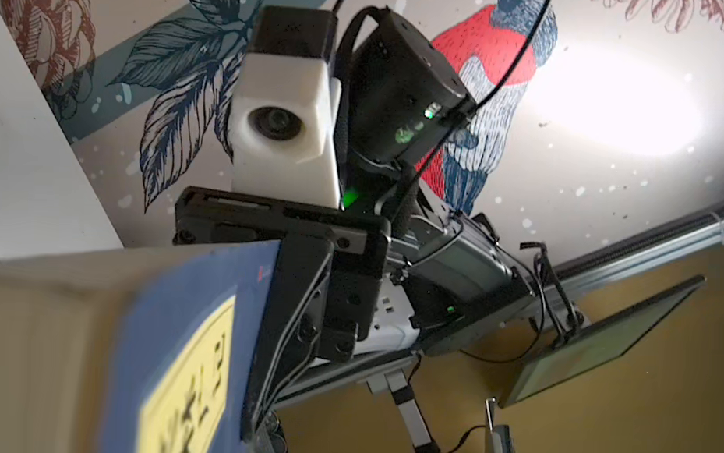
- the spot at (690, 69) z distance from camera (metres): 0.86
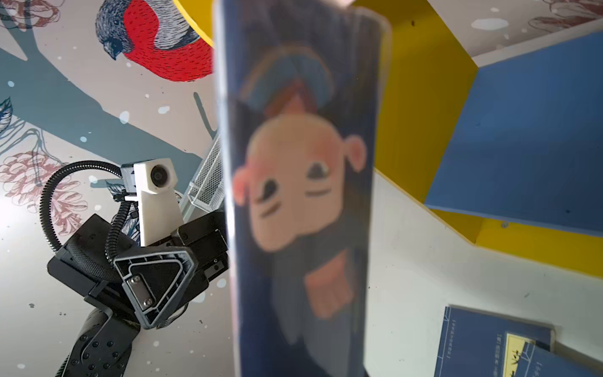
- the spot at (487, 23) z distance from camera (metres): 0.57
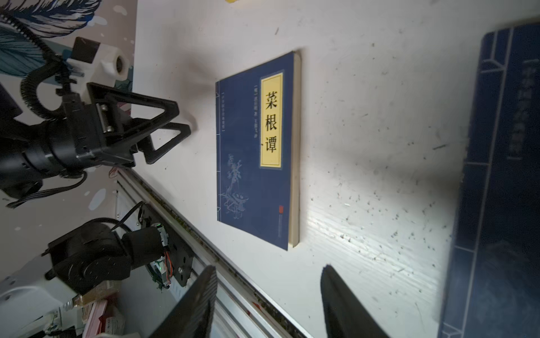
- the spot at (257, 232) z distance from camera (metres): 0.22
